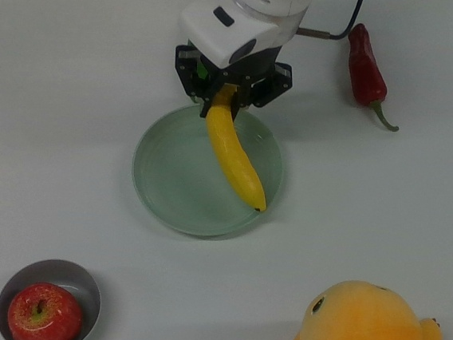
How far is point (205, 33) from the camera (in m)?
0.657
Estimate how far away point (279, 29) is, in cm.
68.2
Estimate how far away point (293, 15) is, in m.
0.672
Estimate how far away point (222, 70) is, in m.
0.774
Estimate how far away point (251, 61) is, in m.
0.732
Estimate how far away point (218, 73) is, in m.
0.780
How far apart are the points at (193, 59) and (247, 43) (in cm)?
12.6
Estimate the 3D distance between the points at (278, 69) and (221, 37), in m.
0.153
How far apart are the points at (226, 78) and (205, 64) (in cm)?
2.8
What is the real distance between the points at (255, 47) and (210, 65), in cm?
10.4
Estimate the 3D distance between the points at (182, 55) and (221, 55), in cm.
13.1
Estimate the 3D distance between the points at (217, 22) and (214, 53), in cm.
2.9
